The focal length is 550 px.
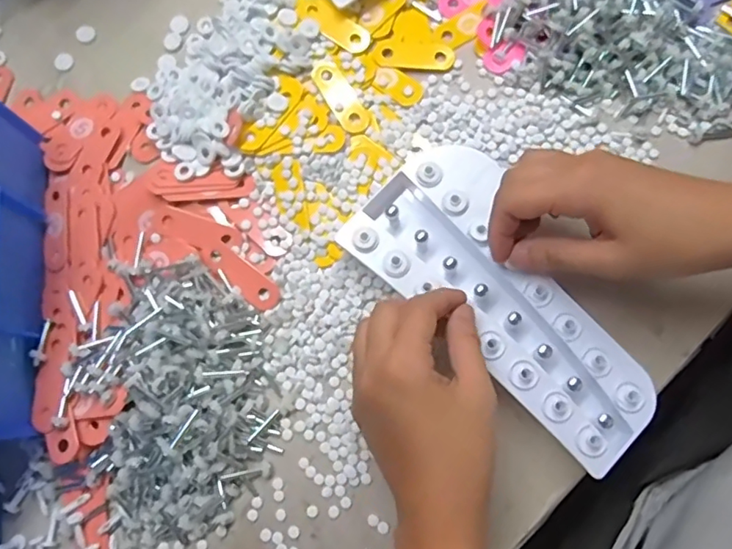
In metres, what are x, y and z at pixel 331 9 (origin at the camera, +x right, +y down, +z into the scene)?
(-0.028, -0.214, 0.439)

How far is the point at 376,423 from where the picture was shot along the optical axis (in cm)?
31.1

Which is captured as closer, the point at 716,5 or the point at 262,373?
the point at 262,373

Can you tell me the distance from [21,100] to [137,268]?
0.642 feet

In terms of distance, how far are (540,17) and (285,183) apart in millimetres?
234

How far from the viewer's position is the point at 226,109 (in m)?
0.415

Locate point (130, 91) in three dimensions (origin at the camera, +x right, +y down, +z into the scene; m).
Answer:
(-0.194, -0.151, 0.450)

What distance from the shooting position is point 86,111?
44.0cm

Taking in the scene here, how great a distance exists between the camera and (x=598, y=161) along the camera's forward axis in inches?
11.93

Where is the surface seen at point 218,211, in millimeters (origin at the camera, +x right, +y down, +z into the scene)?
(-112, -48, 413)

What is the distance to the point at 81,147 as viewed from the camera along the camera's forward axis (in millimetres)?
432

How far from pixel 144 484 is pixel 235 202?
20.9cm

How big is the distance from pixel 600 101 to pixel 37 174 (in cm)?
44.0

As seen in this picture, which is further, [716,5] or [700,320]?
[716,5]

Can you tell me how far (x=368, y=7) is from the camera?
0.454 meters

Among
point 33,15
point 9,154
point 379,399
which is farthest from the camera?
point 33,15

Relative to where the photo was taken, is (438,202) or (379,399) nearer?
(379,399)

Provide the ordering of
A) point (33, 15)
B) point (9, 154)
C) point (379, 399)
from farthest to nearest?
point (33, 15) → point (9, 154) → point (379, 399)

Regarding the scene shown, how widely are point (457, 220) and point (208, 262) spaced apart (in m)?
0.186

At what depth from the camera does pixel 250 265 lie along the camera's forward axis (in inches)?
15.98

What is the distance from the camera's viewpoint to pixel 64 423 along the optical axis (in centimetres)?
36.5

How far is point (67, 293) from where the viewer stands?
1.314ft

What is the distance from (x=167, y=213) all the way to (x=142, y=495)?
0.656 feet
